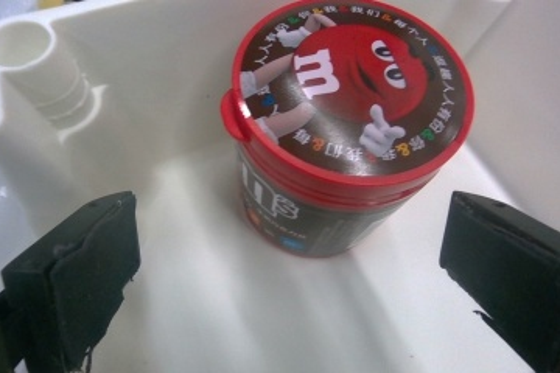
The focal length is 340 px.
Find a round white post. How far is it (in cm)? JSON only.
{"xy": [28, 58], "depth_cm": 8.4}
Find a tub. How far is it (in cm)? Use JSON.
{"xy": [352, 117], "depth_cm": 8.1}
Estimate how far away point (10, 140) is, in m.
0.076
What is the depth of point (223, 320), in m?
0.130
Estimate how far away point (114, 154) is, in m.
0.120
